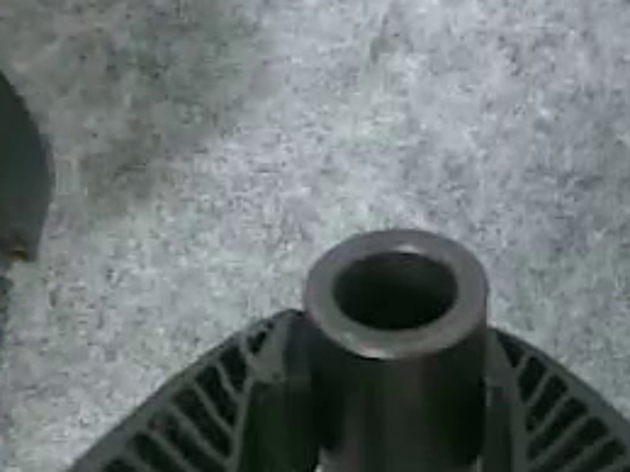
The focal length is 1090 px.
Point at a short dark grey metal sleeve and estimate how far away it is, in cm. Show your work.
Pixel: (397, 295)
Opposite edges: (315, 396), (482, 396)
Apparent size = 482 − 315 = 167 px
Physical size ≈ 1.8 cm
Depth = focal length × physical size / apparent size = 1090 × 1.8 / 167 = 11.7 cm
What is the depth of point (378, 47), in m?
0.244
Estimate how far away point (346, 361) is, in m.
0.111
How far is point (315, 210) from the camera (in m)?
0.234
